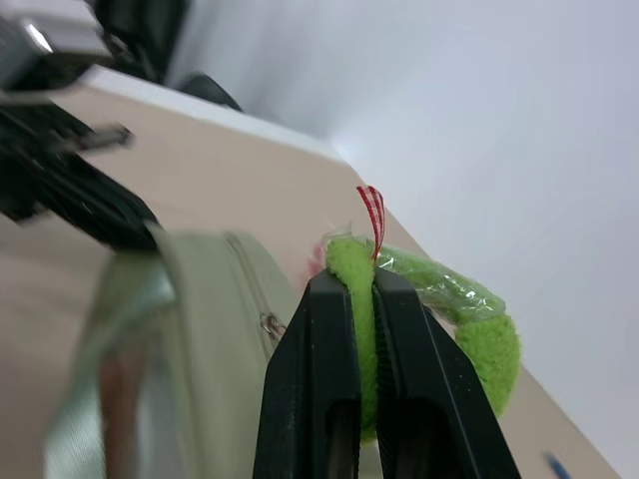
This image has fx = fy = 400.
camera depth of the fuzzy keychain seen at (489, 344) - 9.7 cm
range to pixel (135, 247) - 19.2 cm
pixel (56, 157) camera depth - 18.2 cm
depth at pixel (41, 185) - 18.1 cm
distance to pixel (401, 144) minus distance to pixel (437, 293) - 72.4 cm
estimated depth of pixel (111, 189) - 19.3 cm
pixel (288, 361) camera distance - 6.5 cm
